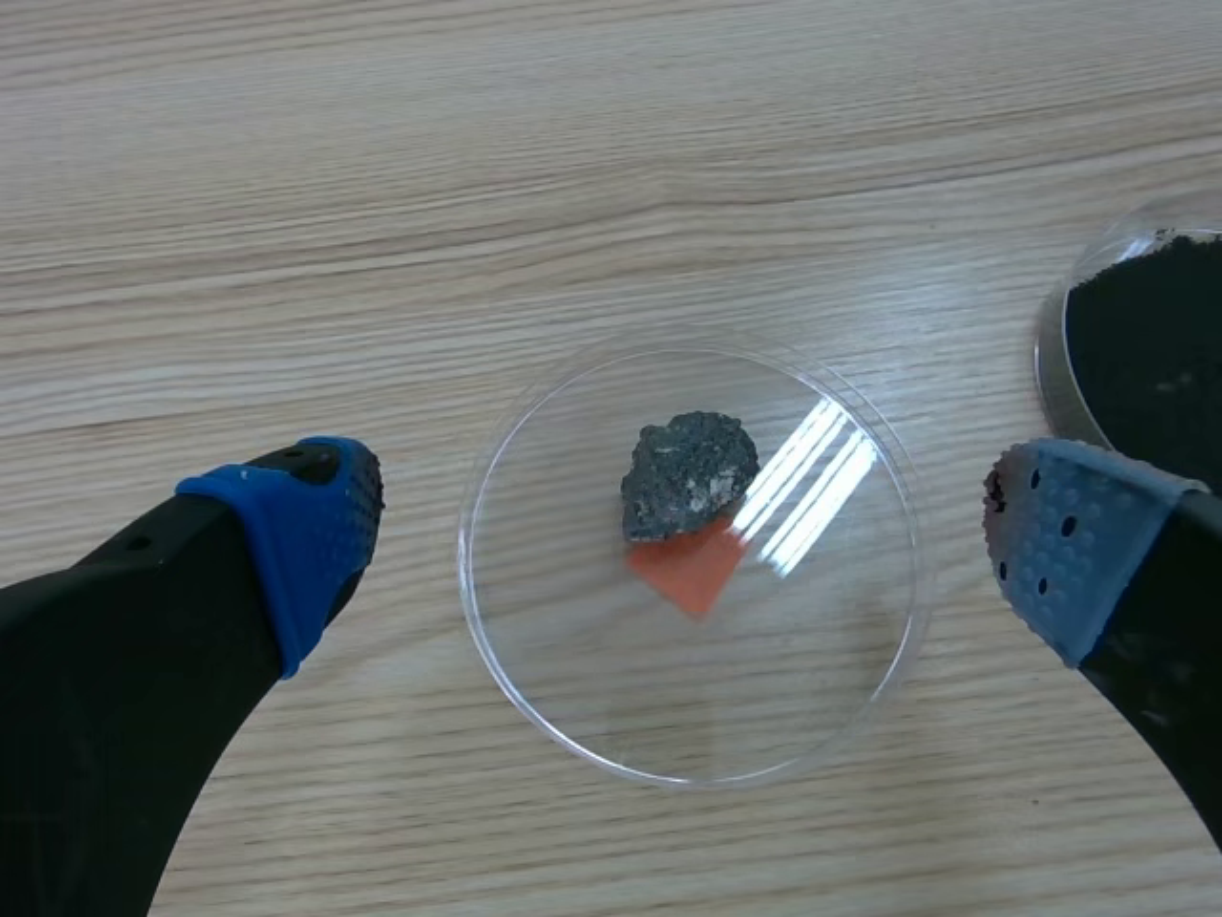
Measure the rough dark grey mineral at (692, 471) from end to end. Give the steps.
Physical size ≈ 2.9 cm
Opposite edges: (622, 490), (756, 454)
Size in pixels = √((756 - 622)² + (490 - 454)²) = 139 px
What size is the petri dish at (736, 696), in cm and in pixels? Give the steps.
Physical size ≈ 9.8 cm
Opposite edges: (459, 557), (923, 557)
Size in pixels = 923 - 459 = 464 px
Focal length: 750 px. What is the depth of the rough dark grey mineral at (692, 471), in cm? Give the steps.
Distance from the camera = focal length · physical size / size in pixels = 750 · 2.9 / 139 = 15.6 cm
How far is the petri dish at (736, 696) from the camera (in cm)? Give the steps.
Distance from the camera = focal length · physical size / size in pixels = 750 · 9.8 / 464 = 15.8 cm
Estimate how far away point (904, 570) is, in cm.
15.6
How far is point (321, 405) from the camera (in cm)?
17.4
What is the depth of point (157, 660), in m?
0.072
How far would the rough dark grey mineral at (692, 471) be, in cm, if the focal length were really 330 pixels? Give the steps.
Distance from the camera = focal length · physical size / size in pixels = 330 · 2.9 / 139 = 6.9 cm
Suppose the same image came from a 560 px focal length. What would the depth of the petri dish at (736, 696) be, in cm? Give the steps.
Distance from the camera = focal length · physical size / size in pixels = 560 · 9.8 / 464 = 11.8 cm
